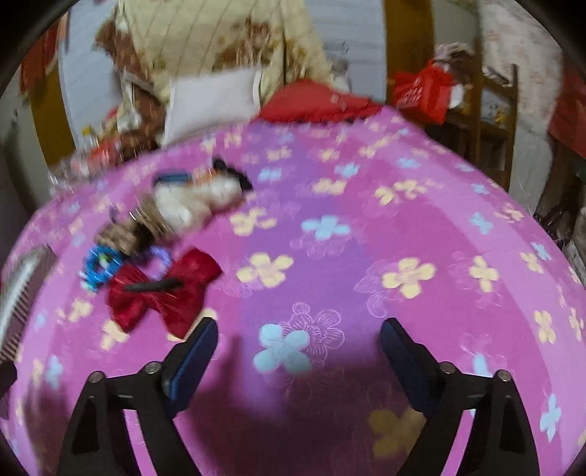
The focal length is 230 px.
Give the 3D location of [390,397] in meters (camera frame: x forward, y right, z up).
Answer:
(0.105, 0.055, -0.079)

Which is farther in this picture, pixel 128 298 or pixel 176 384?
pixel 128 298

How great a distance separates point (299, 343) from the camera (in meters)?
0.14

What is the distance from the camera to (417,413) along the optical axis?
3.69 inches

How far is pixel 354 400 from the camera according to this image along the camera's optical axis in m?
0.11

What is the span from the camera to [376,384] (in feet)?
0.37

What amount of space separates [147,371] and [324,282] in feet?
0.43

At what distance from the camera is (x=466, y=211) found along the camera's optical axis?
0.22 metres

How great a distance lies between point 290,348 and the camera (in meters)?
0.13

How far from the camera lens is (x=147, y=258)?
0.670ft

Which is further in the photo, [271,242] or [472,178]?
[472,178]

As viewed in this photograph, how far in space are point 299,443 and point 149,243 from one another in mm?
217

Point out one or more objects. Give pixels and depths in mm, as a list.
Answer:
- red bow (161, 289): 153 mm

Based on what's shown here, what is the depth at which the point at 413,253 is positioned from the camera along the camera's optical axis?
0.18m

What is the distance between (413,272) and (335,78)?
1005 mm

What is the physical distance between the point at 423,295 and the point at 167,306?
19.3cm

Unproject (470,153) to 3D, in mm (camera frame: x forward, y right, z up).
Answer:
(663, 747, 452)

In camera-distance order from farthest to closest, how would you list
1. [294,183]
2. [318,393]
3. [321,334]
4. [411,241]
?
[294,183] > [411,241] > [321,334] > [318,393]
